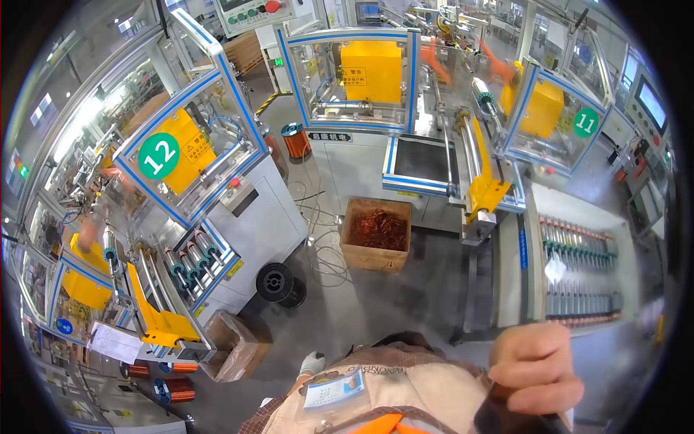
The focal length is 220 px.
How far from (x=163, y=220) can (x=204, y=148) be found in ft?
2.041

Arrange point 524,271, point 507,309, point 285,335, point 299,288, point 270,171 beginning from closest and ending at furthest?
1. point 524,271
2. point 507,309
3. point 270,171
4. point 285,335
5. point 299,288

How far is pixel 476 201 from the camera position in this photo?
1.657ft

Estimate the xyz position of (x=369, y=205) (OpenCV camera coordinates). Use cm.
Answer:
(14.9, -10.2, 130.0)

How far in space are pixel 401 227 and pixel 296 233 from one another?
662 mm

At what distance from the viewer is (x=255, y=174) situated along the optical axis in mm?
878

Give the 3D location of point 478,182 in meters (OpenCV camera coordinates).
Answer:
(0.345, -0.105, 0.493)

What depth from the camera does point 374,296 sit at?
4.374 feet

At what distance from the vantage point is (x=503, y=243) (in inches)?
34.61

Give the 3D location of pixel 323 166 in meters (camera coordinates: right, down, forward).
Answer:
(-0.110, -0.304, 1.166)

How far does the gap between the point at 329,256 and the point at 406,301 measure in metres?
0.610

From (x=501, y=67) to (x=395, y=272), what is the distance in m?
1.336

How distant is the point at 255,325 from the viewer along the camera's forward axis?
4.363 ft

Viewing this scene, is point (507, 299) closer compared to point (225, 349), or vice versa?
point (507, 299)

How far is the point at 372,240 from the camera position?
1278 mm

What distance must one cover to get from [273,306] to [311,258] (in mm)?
440

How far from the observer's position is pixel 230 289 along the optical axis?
1.086m

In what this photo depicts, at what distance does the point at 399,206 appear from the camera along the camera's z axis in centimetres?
127.5

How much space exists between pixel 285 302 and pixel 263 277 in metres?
0.273

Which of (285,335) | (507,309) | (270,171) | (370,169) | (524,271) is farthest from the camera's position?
(285,335)

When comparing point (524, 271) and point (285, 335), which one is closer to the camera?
point (524, 271)

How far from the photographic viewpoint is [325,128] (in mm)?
915

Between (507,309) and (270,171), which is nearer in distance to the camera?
(507,309)
